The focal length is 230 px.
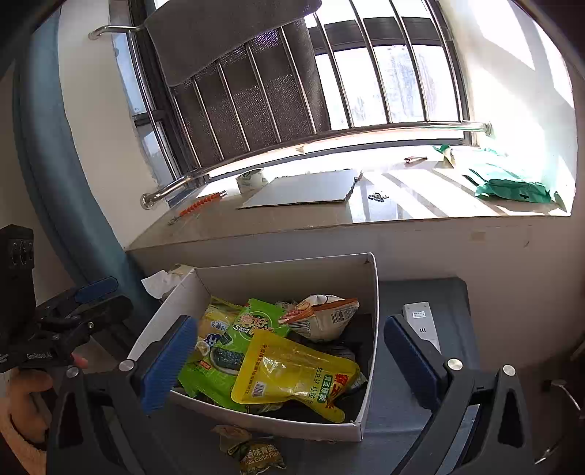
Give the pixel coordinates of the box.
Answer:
(369, 365)

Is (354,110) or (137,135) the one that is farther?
(137,135)

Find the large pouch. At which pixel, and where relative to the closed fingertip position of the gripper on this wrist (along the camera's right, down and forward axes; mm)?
(293, 373), offset (4, 88, 79)

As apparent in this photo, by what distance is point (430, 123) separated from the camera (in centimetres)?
50.7

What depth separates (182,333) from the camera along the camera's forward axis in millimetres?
90

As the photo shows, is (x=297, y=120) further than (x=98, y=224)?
Yes

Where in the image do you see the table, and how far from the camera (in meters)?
(399, 390), 0.216 meters

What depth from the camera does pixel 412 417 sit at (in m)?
0.18

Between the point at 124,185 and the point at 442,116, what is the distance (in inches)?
43.83

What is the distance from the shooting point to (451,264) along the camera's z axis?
0.31 m

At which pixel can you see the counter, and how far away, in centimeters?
[396, 420], 18.4 centimeters

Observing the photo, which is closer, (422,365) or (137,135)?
(422,365)

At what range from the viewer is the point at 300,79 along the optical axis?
0.56 metres

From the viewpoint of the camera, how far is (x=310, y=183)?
54.6cm

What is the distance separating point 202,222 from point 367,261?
1.437ft

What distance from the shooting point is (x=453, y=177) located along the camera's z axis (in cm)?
38.3

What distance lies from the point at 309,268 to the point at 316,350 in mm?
108

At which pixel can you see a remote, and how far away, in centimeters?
(421, 322), 26.8 centimeters

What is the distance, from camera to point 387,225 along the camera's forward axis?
319 mm

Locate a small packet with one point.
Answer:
(256, 453)

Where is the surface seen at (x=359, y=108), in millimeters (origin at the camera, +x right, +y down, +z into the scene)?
(224, -452, 573)

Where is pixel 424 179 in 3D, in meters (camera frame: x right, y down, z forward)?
(0.299, -0.161, 0.408)

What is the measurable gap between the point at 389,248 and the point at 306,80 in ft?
1.95
